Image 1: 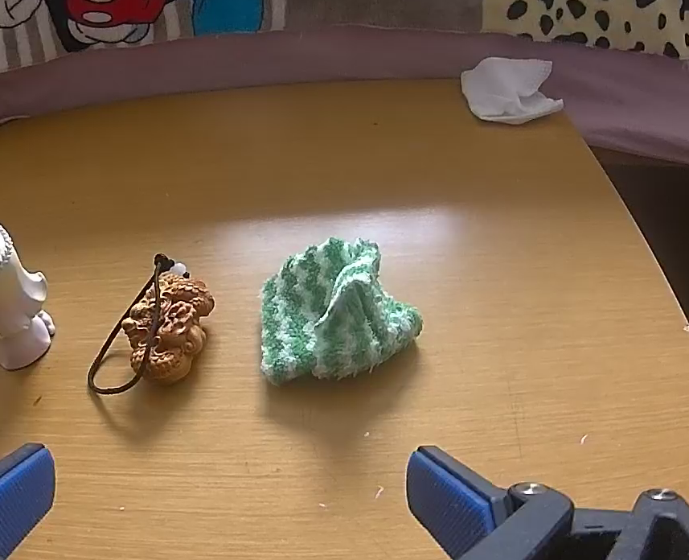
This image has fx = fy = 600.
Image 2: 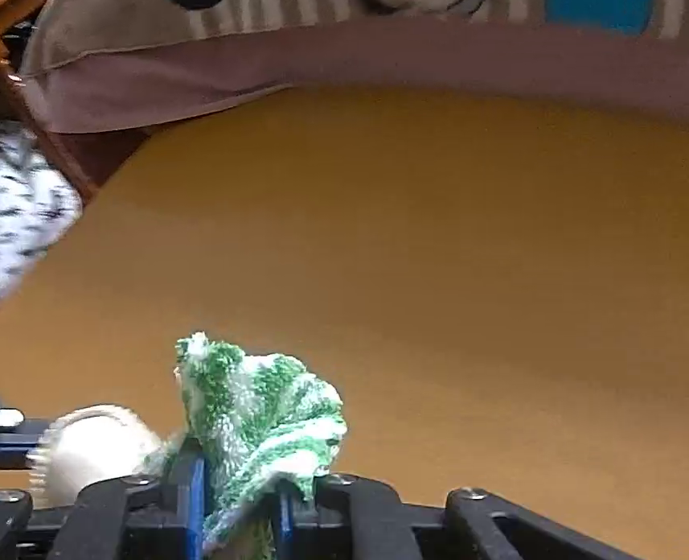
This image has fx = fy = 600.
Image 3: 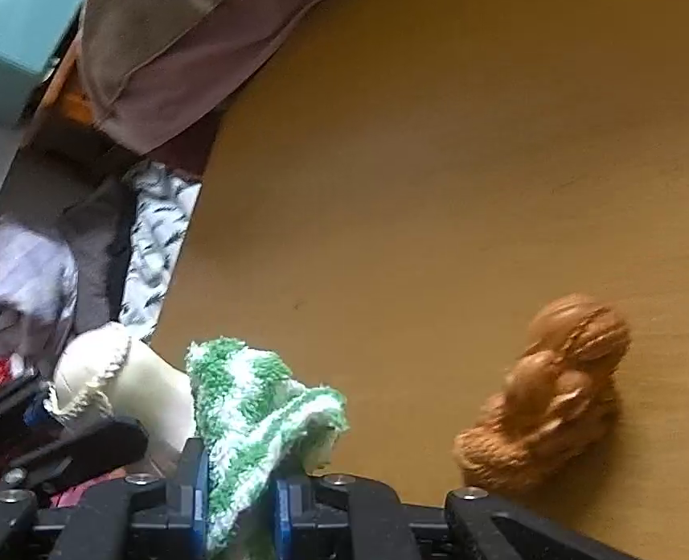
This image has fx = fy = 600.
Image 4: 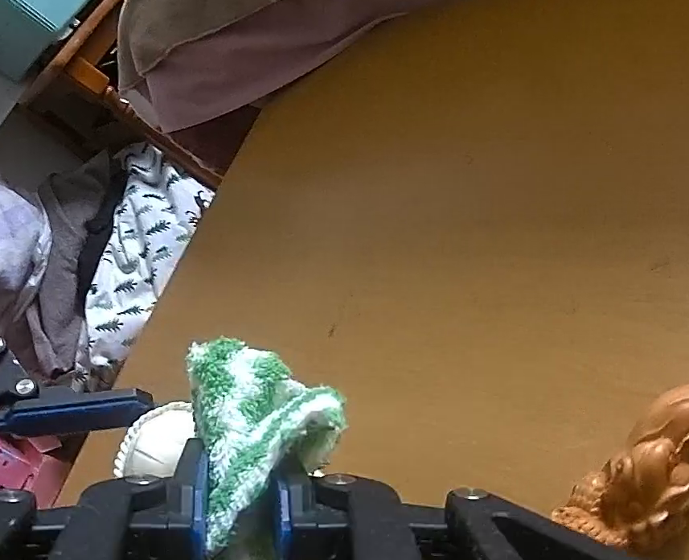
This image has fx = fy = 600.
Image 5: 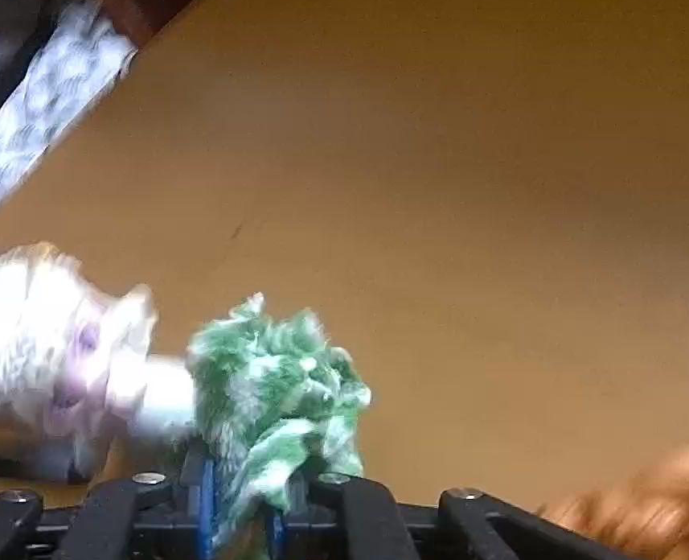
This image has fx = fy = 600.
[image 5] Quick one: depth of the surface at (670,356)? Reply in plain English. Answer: Looks like 5.2 inches.
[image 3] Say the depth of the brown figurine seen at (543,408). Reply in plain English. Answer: Approximately 6.0 inches.
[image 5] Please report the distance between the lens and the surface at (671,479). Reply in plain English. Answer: Close to 4.4 inches.
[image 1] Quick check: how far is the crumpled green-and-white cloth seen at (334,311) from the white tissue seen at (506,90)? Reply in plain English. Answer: About 12.0 inches apart.
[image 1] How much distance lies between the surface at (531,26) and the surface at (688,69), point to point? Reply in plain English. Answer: My estimate is 7.7 inches.
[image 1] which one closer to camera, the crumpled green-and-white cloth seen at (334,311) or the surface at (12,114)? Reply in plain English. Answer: That would be the crumpled green-and-white cloth seen at (334,311).
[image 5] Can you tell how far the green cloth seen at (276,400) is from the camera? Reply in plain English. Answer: The green cloth seen at (276,400) sits about 4.3 inches away.
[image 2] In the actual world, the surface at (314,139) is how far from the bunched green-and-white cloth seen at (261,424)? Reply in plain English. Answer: About 12.0 inches apart.
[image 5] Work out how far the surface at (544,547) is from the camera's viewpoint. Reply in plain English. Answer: Approximately 2.9 inches.
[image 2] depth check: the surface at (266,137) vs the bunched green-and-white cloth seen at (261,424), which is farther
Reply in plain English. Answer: The surface at (266,137) is farther.
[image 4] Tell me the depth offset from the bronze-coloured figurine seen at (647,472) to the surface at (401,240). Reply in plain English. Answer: Around 6.3 inches deeper.
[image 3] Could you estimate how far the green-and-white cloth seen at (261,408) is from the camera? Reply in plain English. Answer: Roughly 5.0 inches.
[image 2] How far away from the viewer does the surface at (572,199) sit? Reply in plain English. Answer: It's roughly 12.0 inches from the lens.
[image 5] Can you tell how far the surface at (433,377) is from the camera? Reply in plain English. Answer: Looks like 5.8 inches.
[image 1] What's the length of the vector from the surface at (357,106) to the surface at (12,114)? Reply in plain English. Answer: approx 13.1 inches
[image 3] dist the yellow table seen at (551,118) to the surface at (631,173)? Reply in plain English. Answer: Best guess: 1.9 inches.
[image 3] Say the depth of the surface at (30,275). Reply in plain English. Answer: It's about 36.5 inches away.
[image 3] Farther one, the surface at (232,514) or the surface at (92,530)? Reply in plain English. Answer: The surface at (232,514) lies farther out.
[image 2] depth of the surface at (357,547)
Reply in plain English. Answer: The depth is 2.9 inches.
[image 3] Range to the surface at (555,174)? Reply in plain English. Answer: Depth: 8.6 inches.
